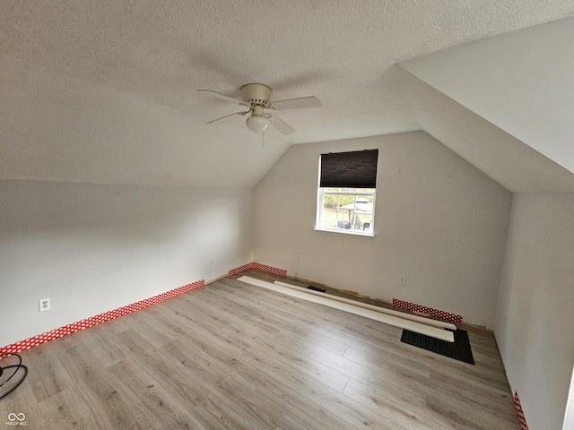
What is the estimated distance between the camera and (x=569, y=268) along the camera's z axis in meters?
1.16

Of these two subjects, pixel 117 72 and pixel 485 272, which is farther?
pixel 485 272

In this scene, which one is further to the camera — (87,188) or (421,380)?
(87,188)

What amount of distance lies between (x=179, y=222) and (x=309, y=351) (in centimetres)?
248

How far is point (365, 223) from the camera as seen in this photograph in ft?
10.8

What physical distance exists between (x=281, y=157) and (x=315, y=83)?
2.27m

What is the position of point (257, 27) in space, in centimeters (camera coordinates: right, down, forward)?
(-14, -92, 109)

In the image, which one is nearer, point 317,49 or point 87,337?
point 317,49

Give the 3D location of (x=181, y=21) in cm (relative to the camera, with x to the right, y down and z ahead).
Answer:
(-50, -91, 104)

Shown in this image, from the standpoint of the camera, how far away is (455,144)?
83.4 inches

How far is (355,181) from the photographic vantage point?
3.26m

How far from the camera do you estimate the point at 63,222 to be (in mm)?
2287

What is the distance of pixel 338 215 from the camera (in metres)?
3.52

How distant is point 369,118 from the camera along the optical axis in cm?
236

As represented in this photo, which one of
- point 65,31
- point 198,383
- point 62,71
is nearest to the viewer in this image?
point 65,31

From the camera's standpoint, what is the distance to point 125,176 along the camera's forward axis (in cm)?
260

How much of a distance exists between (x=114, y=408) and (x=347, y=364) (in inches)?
71.3

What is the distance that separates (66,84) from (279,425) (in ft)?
8.79

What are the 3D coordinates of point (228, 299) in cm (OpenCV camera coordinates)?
(-84, 121, 316)

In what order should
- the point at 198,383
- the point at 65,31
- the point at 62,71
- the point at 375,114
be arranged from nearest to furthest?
1. the point at 65,31
2. the point at 62,71
3. the point at 198,383
4. the point at 375,114

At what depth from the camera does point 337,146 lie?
3326 mm

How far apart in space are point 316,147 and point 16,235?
11.6 feet

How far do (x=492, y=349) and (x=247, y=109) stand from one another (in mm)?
3388
